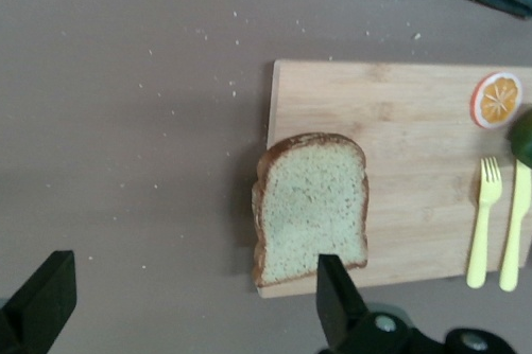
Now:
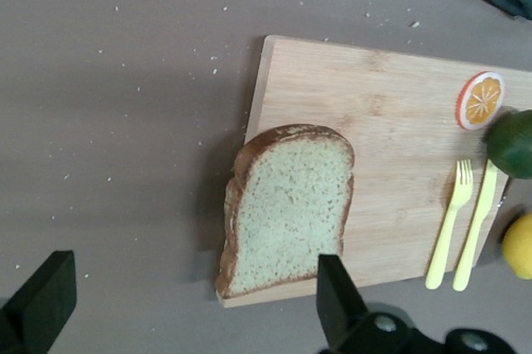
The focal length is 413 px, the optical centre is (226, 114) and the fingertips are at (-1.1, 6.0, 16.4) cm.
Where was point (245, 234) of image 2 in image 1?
[271, 229]
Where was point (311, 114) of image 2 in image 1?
[322, 124]
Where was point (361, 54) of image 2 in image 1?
[363, 68]
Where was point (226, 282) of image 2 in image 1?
[259, 272]
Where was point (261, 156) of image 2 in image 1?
[277, 161]
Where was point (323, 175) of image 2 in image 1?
[337, 176]
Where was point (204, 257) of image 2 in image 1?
[242, 252]
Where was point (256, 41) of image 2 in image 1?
[267, 66]
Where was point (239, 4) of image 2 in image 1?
[249, 38]
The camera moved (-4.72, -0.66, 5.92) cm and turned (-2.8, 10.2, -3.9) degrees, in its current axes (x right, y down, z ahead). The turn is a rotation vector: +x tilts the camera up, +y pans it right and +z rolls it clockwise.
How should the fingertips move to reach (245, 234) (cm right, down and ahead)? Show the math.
Match in image 1: (271, 229)
Lens distortion: small
Without the rotation = (271, 229) rotated by (2.8, -10.2, 3.9) degrees = (190, 208)
Shift in x = 190 − 245 = -55 px
Pixels from centre = 190 − 226 = -36 px
Depth = (focal length × move right − pixels from centre × move ahead) / shift = (413 × (-4.72) − (-36) × 5.92) / (-55) = (-1949.36 − (-213.12)) / (-55) = -1736.24 / (-55) = 31.6 cm
Right of the camera = (x − centre x) × depth / focal length = (245 − 226) × 31.6 / 413 = 1.5 cm
Down from the camera = (y − centre y) × depth / focal length = (234 − 114) × 31.6 / 413 = 9.2 cm
Offset = (right, down, depth) − fingertips = (1.5, 9.2, 31.6) − (-1.1, 6.0, 16.4) = (2.6, 3.2, 15.2) cm
Would closing now pinch that exact spot? no
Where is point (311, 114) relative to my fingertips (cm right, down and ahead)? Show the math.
Match in image 1: (322, 124)
Lens distortion: small
Without the rotation = (322, 124) rotated by (2.8, -10.2, 3.9) degrees = (247, 108)
Shift in x = 247 − 311 = -64 px
Pixels from centre = 247 − 226 = 21 px
Depth = (focal length × move right − pixels from centre × move ahead) / shift = (413 × (-4.72) − 21 × 5.92) / (-64) = (-1949.36 − 124.32) / (-64) = -2073.68 / (-64) = 32.4 cm
Right of the camera = (x − centre x) × depth / focal length = (311 − 226) × 32.4 / 413 = 6.7 cm
Down from the camera = (y − centre y) × depth / focal length = (114 − 114) × 32.4 / 413 = 0.0 cm
Offset = (right, down, depth) − fingertips = (6.7, 0.0, 32.4) − (-1.1, 6.0, 16.4) = (7.8, -6.0, 16.0) cm
Would closing now pinch that exact spot? no
